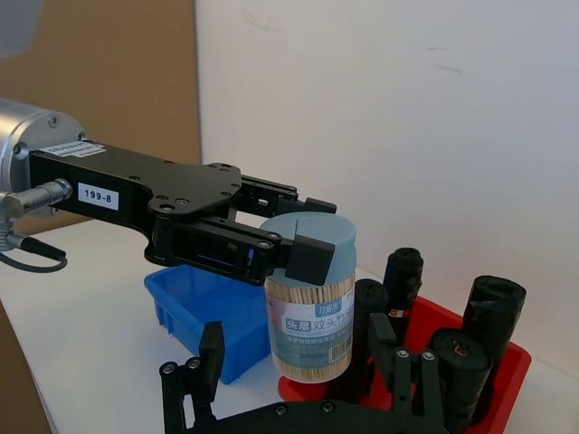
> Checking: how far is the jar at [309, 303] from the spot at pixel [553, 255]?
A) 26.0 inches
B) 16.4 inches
B
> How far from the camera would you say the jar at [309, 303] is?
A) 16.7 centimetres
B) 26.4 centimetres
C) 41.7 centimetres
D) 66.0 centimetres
A
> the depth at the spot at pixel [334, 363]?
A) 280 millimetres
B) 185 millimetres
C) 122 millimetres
B
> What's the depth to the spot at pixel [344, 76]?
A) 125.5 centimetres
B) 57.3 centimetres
B
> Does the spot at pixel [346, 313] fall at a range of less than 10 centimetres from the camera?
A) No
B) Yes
A
